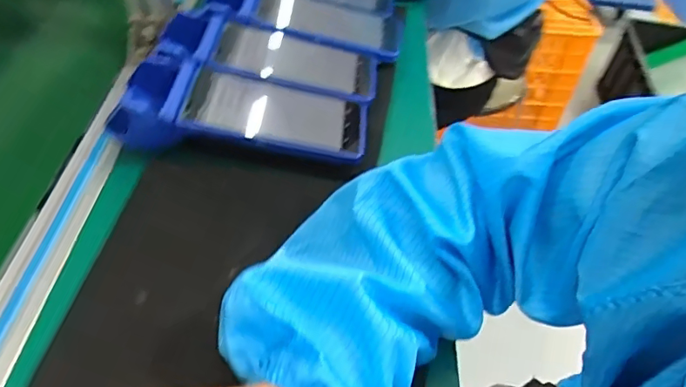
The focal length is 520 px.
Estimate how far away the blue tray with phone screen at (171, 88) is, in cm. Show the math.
Endpoints: (108, 121), (362, 151)
Real size ≈ 23.2 cm
Size in pixels = √((362 - 108)² + (151 - 121)²) = 256 px
Depth = focal length × real size / size in pixels = 520 × 23.2 / 256 = 47.1 cm
